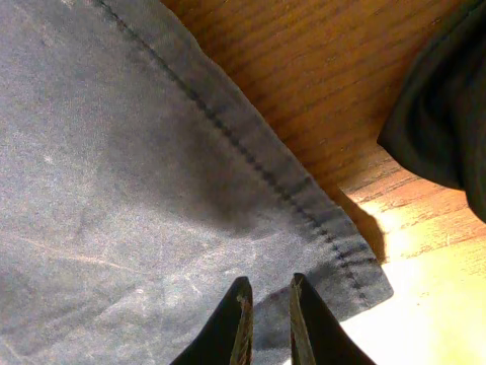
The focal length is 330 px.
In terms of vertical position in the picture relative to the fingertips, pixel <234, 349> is further down.
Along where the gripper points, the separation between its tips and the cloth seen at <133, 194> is 4 centimeters.
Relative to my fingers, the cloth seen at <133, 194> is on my left.
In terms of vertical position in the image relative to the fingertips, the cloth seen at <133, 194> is further up.
